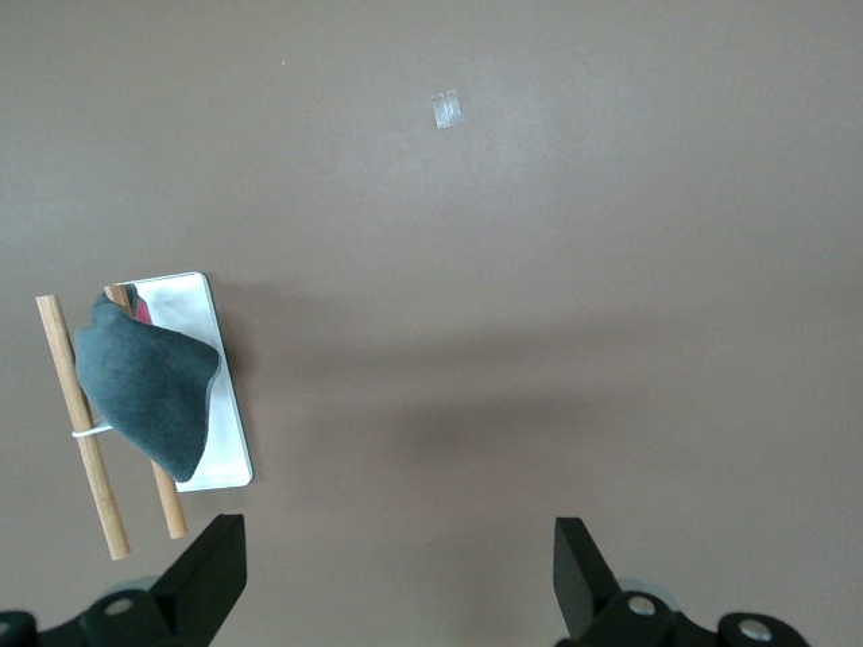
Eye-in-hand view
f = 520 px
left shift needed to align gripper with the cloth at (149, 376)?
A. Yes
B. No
A

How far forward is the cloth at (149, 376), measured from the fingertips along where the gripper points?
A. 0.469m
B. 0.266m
B

